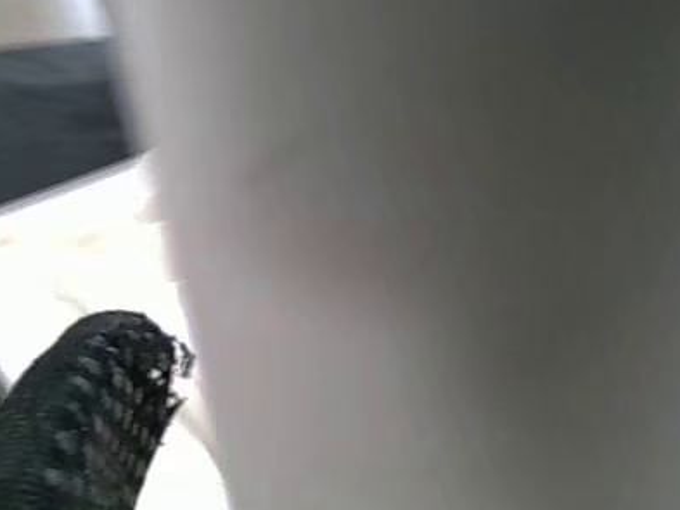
[INFO] nearer to lens (pixel (21, 78) / pixel (521, 47)): Pixel (521, 47).
[INFO] pixel (350, 28) distance from lens: 0.077 metres.
[INFO] lens-to-pixel (398, 25) distance: 0.075 metres.
[INFO] pixel (130, 362) distance from viewpoint: 0.079 metres.
[INFO] pixel (353, 52) depth value: 0.078 metres.
